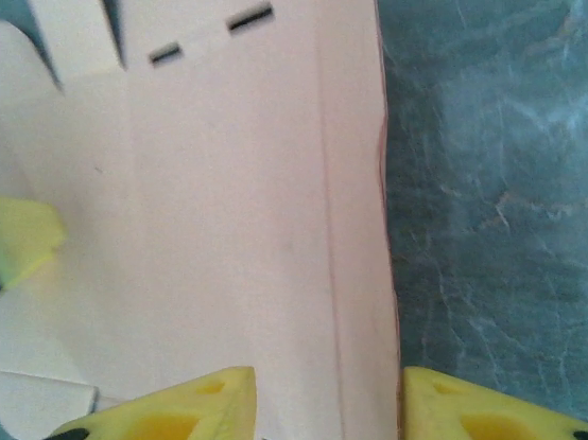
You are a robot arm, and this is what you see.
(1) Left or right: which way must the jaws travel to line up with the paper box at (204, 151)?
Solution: Left.
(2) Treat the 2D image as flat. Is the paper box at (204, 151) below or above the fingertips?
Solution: Above.
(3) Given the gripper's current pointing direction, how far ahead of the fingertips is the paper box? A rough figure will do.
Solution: 89 millimeters.
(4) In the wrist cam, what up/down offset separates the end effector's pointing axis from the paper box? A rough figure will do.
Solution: 30 millimeters up.
